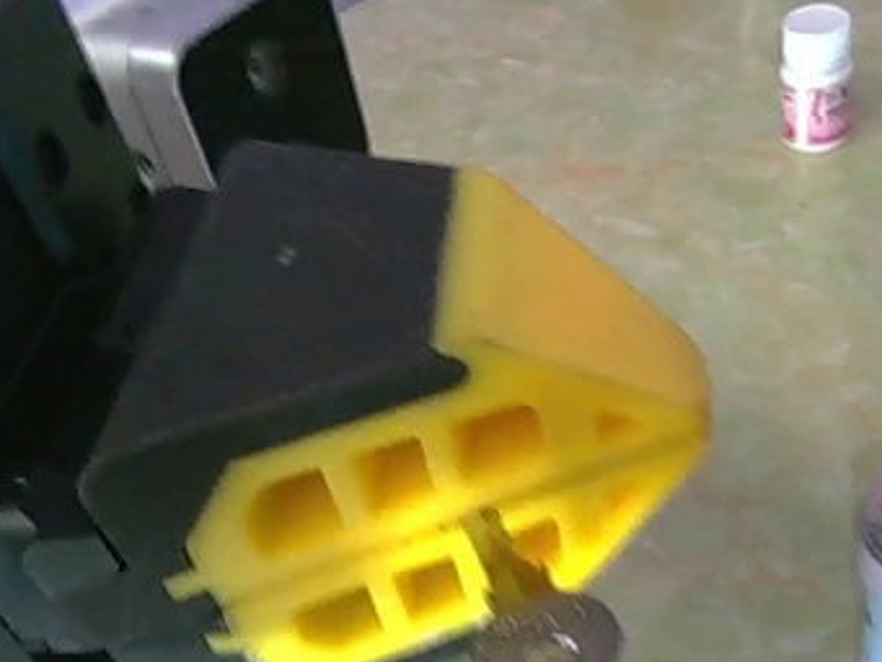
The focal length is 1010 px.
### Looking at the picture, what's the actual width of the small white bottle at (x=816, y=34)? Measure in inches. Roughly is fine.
about 1 in

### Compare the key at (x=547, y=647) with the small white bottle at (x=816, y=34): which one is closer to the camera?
the key

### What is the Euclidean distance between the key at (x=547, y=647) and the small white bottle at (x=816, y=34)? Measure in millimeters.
about 340 mm

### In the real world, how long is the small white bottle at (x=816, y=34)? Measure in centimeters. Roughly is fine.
about 6 cm

